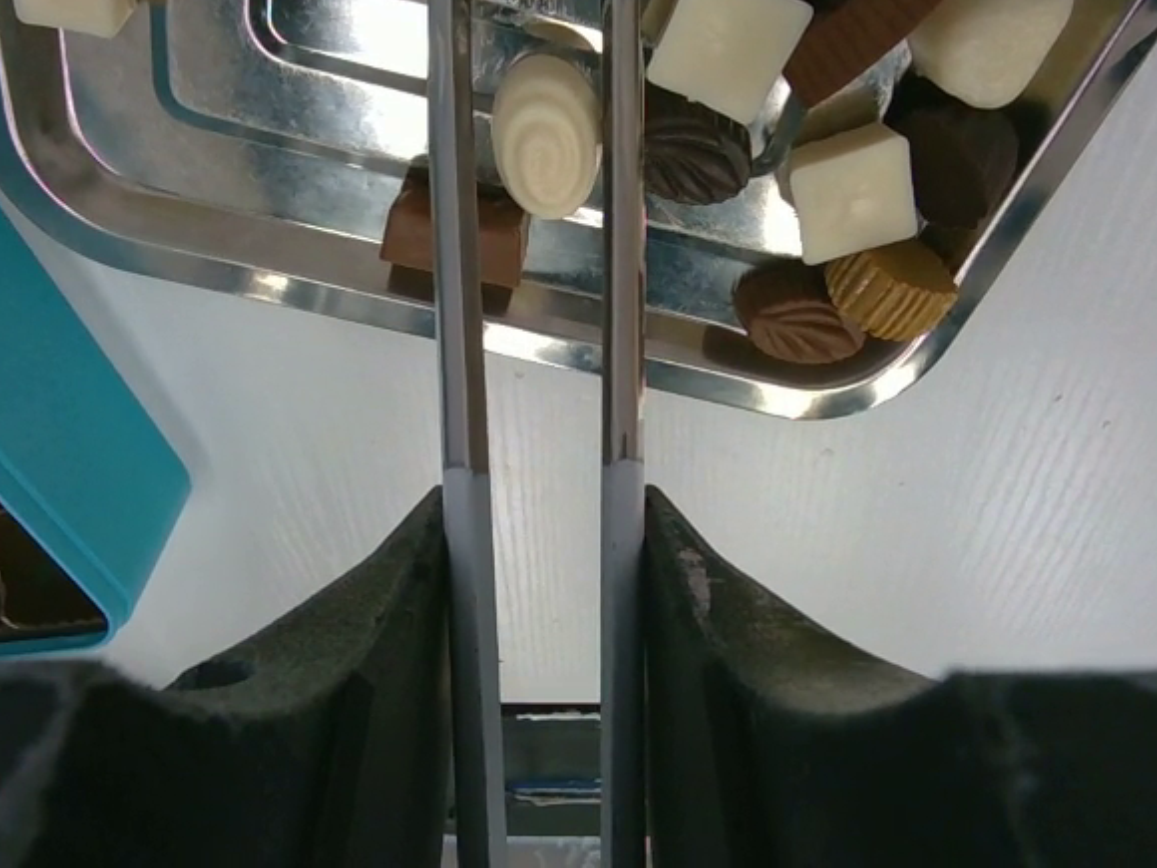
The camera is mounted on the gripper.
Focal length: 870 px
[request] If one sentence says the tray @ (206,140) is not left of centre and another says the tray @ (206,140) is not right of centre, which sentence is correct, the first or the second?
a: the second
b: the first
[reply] a
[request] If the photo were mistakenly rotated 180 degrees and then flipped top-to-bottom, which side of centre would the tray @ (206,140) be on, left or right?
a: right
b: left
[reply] a
